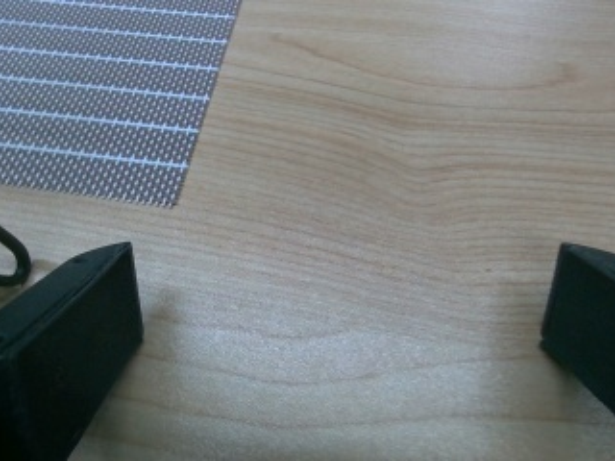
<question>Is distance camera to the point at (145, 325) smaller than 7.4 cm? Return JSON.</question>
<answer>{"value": false}</answer>
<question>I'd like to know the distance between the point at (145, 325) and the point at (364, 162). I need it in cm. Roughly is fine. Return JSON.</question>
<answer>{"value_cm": 7}</answer>
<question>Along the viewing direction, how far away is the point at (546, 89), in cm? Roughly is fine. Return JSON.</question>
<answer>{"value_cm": 13}</answer>
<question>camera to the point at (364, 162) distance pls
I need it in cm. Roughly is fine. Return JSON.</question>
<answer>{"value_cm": 12}</answer>
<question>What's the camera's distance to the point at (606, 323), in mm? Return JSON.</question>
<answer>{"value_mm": 70}</answer>
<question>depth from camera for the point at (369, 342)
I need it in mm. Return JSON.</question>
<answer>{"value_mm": 96}</answer>
